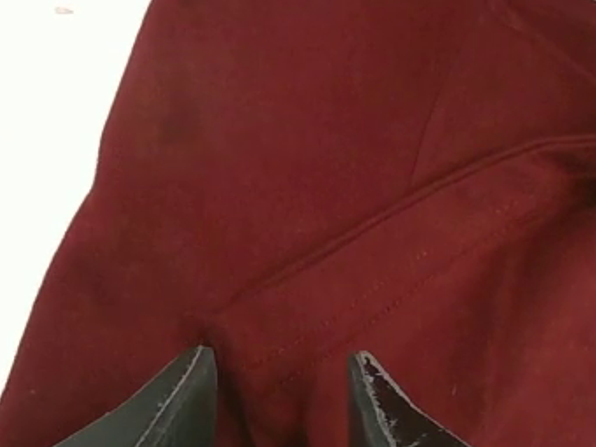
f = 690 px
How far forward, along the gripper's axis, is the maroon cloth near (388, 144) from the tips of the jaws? 0.081 meters
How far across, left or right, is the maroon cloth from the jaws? Right 0.030 meters
